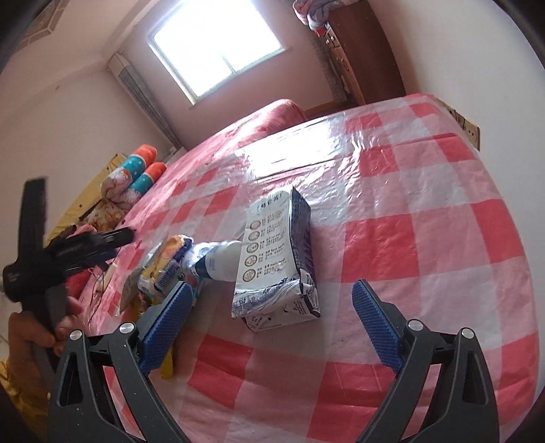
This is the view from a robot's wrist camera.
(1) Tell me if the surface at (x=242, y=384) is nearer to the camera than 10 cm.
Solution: No
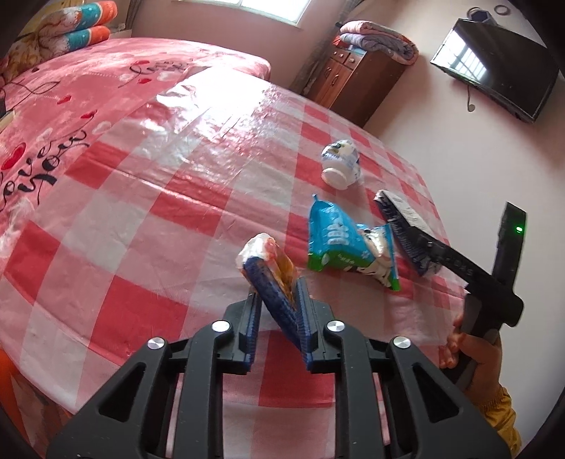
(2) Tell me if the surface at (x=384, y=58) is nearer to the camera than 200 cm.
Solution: Yes
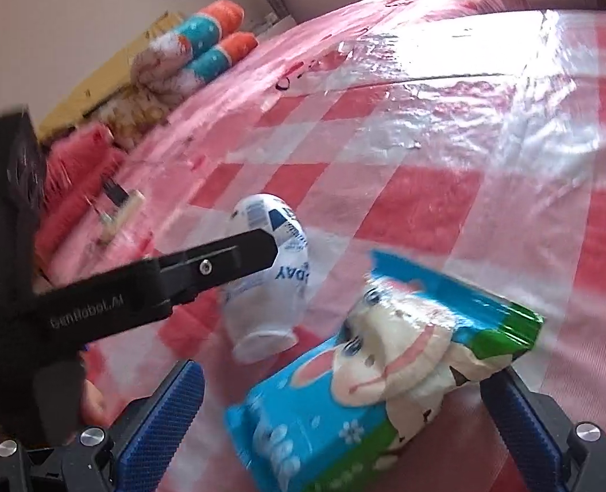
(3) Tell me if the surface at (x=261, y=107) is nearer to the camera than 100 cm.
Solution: Yes
